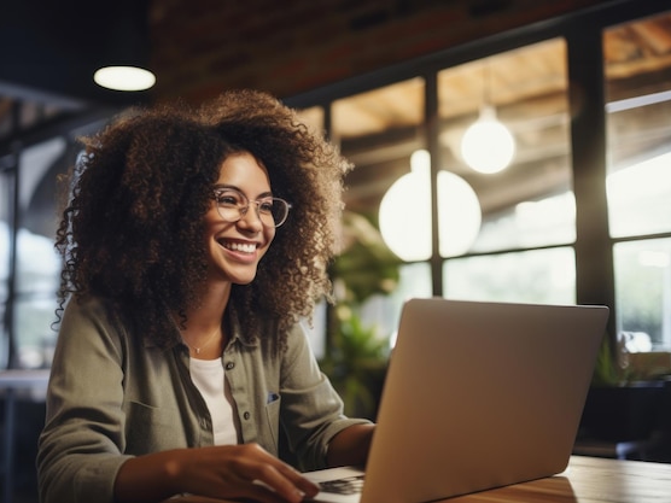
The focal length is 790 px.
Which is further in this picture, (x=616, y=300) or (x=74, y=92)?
(x=74, y=92)

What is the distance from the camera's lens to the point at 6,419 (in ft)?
12.3

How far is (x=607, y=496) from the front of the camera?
1.14m

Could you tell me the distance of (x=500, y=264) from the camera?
3.00 metres

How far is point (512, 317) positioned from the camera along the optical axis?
3.63 feet

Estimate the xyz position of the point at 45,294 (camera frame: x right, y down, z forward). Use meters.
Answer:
(-2.11, 0.32, 5.75)

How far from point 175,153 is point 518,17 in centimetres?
168

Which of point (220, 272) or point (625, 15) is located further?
point (625, 15)

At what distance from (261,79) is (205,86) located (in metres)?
0.35

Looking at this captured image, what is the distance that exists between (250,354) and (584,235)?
1477 millimetres

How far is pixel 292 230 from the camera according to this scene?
187cm

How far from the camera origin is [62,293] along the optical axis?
158cm

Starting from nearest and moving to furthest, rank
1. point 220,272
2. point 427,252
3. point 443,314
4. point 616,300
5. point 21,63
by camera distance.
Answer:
point 443,314 < point 220,272 < point 616,300 < point 427,252 < point 21,63

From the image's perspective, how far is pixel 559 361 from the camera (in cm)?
122

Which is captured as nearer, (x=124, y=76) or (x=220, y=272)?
(x=220, y=272)

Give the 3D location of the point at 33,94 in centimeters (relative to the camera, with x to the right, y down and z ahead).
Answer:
(-195, -101, 509)

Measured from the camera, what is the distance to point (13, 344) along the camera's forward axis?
19.1 feet

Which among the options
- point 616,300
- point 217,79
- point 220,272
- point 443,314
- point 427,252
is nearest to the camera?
point 443,314

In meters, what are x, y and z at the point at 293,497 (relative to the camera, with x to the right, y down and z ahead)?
(-0.05, 0.29, 0.95)

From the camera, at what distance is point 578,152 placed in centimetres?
272

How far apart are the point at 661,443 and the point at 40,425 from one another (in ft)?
14.2

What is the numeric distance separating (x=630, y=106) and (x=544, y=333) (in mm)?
1739

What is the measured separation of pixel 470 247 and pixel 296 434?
1.59 meters
